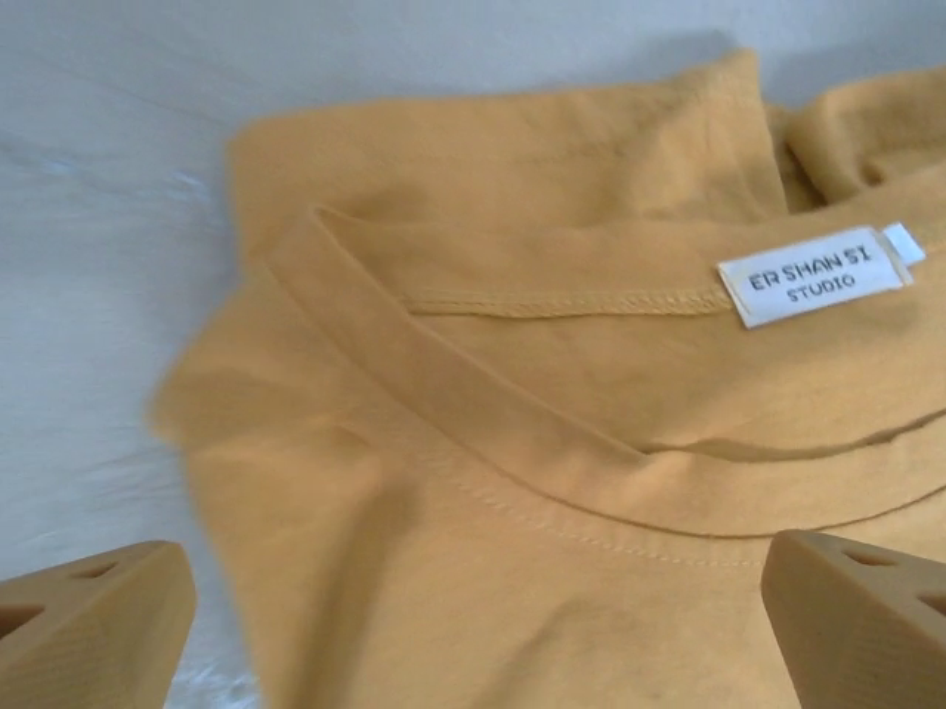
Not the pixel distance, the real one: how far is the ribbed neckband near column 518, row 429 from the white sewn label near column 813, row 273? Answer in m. 0.078 m
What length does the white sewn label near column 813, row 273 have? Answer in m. 0.047 m
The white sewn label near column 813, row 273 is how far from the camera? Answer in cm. 13.2 cm
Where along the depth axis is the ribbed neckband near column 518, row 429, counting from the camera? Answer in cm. 11.8 cm
